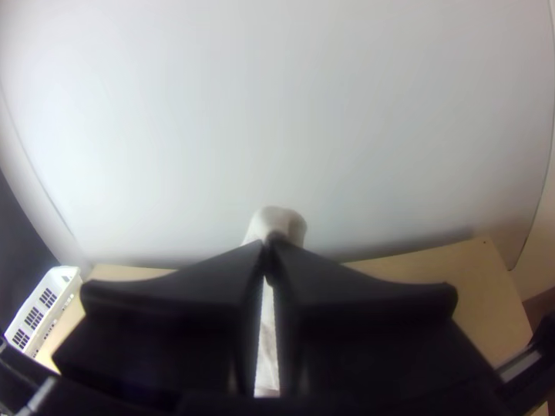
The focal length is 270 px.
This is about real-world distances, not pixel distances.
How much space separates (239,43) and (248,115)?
0.497 ft

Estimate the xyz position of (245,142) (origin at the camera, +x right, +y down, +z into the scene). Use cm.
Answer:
(-6.9, -14.1, 55.5)

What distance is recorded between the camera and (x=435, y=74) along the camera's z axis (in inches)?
15.64

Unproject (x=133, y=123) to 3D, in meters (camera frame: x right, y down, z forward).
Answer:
(-0.360, -0.203, 0.567)

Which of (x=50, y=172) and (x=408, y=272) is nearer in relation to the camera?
(x=408, y=272)

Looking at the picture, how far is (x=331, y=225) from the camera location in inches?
25.85

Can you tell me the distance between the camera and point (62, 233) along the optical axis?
1.02m

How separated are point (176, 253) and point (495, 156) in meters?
0.98

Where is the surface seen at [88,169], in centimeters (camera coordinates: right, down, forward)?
(-61.4, -10.8, 69.4)

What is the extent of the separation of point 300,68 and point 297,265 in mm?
464

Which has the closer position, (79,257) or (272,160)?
(272,160)

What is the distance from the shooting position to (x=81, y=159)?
676 mm

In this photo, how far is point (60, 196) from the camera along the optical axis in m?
0.83

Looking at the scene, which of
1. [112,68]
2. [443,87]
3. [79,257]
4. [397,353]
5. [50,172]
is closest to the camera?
[397,353]

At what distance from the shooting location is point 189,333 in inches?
1.59

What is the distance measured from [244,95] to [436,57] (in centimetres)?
39.4

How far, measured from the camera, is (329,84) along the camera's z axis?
1.483ft

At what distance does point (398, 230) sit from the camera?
0.64m

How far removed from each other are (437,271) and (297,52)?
510 mm

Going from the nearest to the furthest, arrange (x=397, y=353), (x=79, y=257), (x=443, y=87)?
(x=397, y=353) → (x=443, y=87) → (x=79, y=257)

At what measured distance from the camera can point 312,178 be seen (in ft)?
1.92

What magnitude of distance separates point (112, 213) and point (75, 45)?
567 millimetres

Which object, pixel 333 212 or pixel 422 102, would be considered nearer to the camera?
pixel 422 102
